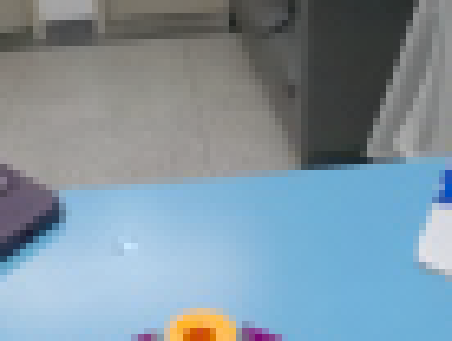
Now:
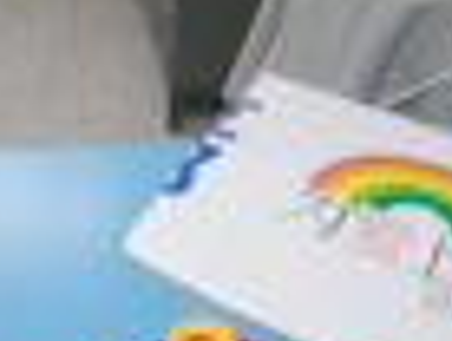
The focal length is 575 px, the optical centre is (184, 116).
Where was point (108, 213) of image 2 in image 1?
[384, 229]
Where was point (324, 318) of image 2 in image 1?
out of view
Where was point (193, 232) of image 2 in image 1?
out of view
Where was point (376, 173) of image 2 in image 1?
out of view
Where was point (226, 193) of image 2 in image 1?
out of view
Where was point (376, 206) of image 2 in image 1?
out of view
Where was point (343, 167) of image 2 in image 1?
out of view
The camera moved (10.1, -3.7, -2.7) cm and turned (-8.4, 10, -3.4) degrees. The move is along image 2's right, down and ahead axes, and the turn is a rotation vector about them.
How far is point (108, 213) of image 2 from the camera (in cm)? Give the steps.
Same point in image 1: (384, 229)
Lens distortion: too large to triangulate
Depth: about 34.7 cm
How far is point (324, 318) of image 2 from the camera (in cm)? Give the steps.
Same point in image 1: out of view, so can't triangulate
Depth: about 28.6 cm
